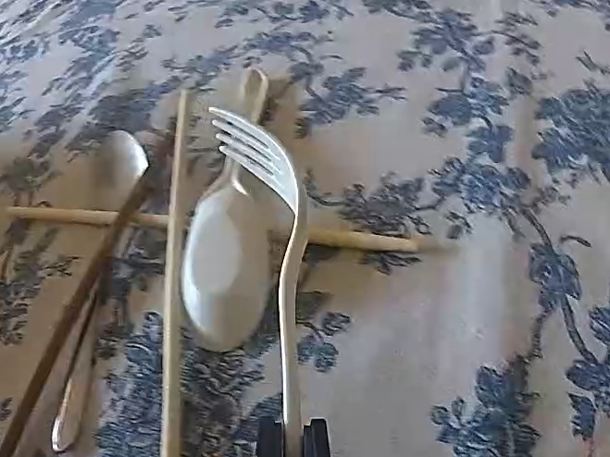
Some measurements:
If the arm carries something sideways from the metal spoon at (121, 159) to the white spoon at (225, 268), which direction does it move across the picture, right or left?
Right
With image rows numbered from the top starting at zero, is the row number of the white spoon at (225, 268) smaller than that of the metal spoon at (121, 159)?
No
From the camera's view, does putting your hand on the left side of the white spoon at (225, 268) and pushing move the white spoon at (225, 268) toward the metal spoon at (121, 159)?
No
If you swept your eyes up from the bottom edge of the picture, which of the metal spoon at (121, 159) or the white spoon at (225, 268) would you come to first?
The white spoon
